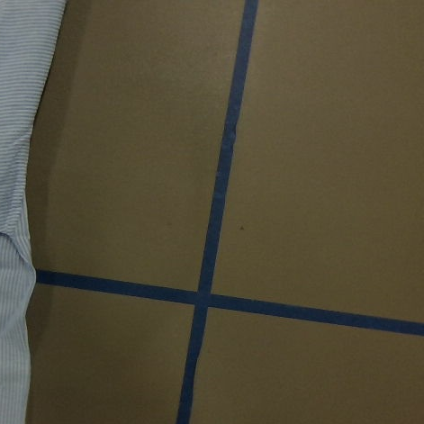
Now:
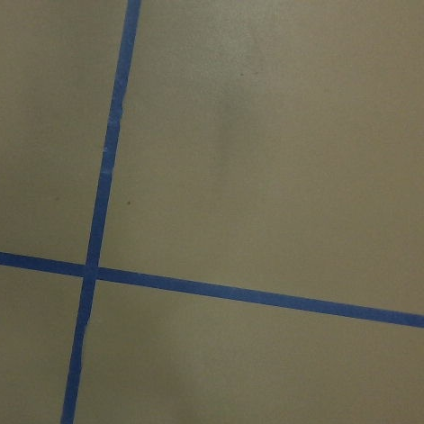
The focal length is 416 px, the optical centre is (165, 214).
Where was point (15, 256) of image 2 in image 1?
[126, 283]
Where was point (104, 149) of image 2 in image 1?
[217, 174]
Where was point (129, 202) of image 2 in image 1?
[241, 228]
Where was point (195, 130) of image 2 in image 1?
[306, 156]
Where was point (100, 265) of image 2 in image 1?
[212, 292]
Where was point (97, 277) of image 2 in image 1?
[209, 305]
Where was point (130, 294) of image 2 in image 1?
[243, 322]
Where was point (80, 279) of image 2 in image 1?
[192, 307]
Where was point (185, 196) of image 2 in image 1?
[297, 222]
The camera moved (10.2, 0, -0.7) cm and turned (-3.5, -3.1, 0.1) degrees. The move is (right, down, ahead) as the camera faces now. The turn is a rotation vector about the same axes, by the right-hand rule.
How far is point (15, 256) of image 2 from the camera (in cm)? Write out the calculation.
Same point in image 1: (126, 283)
Lens distortion: small
With the camera's turn undone = (126, 283) rotated by (3.5, 3.1, -0.1) degrees = (149, 257)
Parallax in x = 149 − 15 = 134 px
Pixels from centre = 149 − 165 = -16 px
Depth = (focal length × move right − pixels from centre × move ahead) ÷ parallax = (416 × 10.2 − (-16) × (-0.7)) ÷ 134 = (4243.2 − 11.2) ÷ 134 = 4232 ÷ 134 = 31.6 cm
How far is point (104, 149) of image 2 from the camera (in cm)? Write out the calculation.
Same point in image 1: (217, 174)
Lens distortion: small
With the camera's turn undone = (217, 174) rotated by (3.5, 3.1, -0.1) degrees = (240, 148)
Parallax in x = 240 − 104 = 136 px
Pixels from centre = 240 − 165 = 75 px
Depth = (focal length × move right − pixels from centre × move ahead) ÷ parallax = (416 × 10.2 − 75 × (-0.7)) ÷ 136 = (4243.2 − (-52.5)) ÷ 136 = 4295.7 ÷ 136 = 31.6 cm
